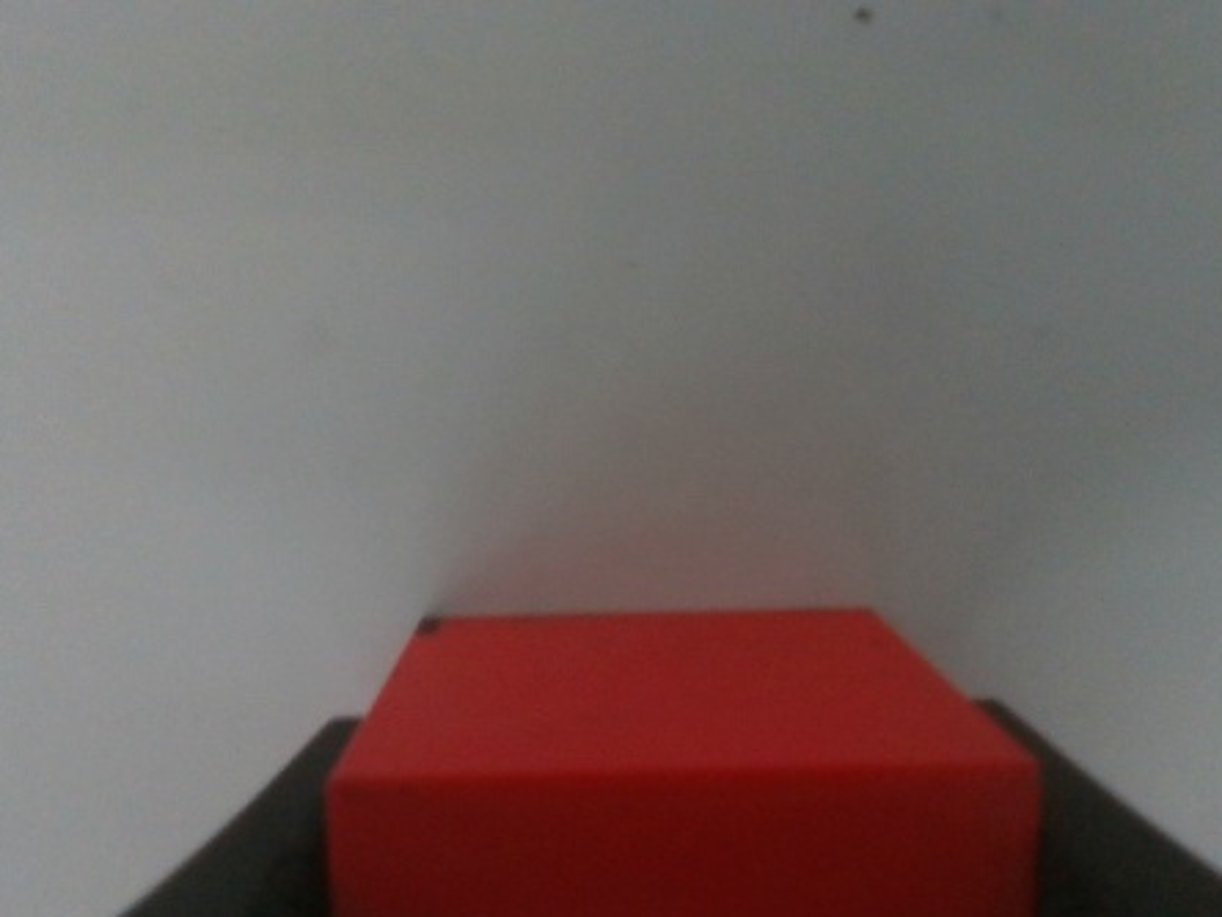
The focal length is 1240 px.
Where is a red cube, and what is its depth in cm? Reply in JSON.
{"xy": [694, 799], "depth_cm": 9.4}
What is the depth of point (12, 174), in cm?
13.6
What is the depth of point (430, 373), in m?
0.140
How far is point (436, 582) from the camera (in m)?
0.143
